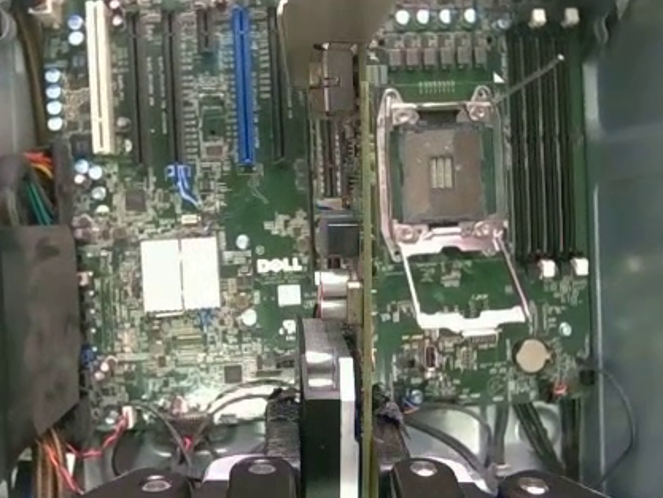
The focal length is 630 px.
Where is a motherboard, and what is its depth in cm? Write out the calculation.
Location: (218, 177)
Endpoints: (72, 180), (583, 147)
Apparent size = √((583 - 72)² + (180 - 147)²) = 512 px
Real size ≈ 30.4 cm
Distance = focal length · real size / apparent size = 630 · 30.4 / 512 = 37.4 cm
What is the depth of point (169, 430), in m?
0.37
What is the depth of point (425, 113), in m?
0.38
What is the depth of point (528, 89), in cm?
37.9
